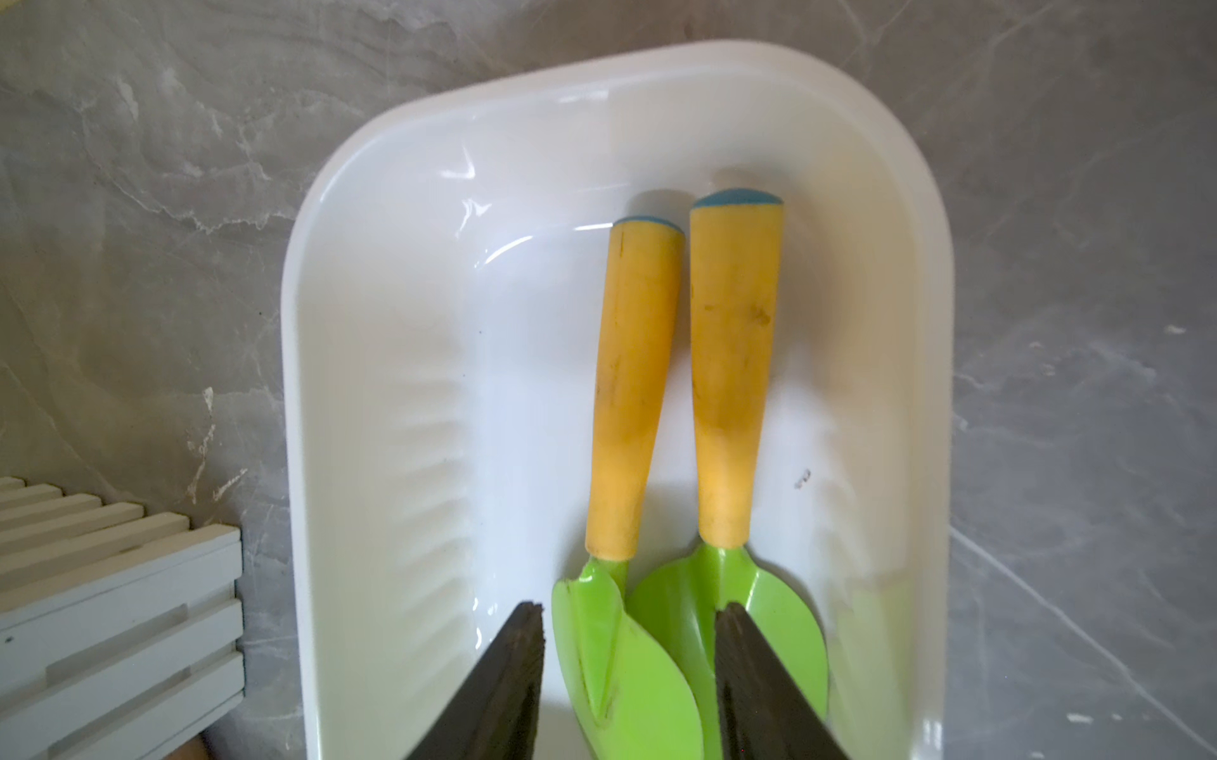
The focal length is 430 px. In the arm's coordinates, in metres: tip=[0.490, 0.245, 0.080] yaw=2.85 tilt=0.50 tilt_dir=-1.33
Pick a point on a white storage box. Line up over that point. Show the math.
White storage box: at (296, 396)
Spot straight below the gripper: (671, 519)
Error right in the picture: about -0.097 m
Error up in the picture: about 0.045 m
Picture right, in the arm's axes = (cos(yaw), sin(yaw)) = (cos(2.85), sin(2.85)) = (-0.958, 0.287)
Picture up, in the arm's axes = (-sin(yaw), cos(yaw)) = (-0.287, -0.958)
Move = error right * picture right + error up * picture up = -0.097 * (-0.958, 0.287) + 0.045 * (-0.287, -0.958) = (0.080, -0.071) m
New position = tip + move = (0.490, 0.245) + (0.080, -0.071) = (0.570, 0.174) m
Length of the move = sqrt(0.080^2 + (-0.071)^2) = 0.107 m
Already lined up (within 0.02 m)? 0.107 >= 0.02, so no
